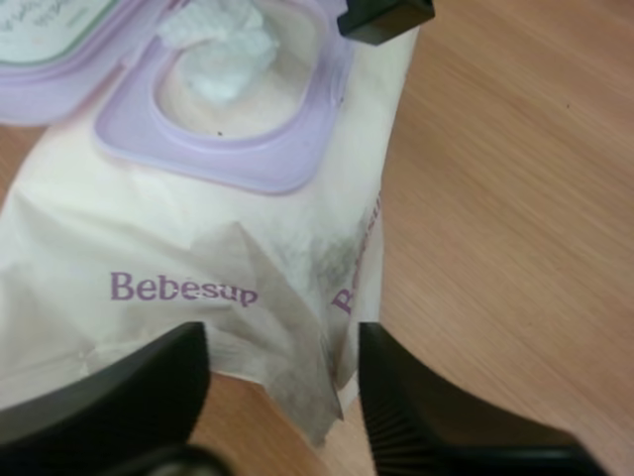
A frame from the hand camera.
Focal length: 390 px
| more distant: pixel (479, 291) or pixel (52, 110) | pixel (479, 291) |
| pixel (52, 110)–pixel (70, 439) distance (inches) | 4 |
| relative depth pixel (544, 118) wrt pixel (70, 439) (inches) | 8 |
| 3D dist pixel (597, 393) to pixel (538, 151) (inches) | 6 |
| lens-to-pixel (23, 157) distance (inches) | 7 |
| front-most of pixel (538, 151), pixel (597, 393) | pixel (597, 393) |
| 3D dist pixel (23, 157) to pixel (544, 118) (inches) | 12 |
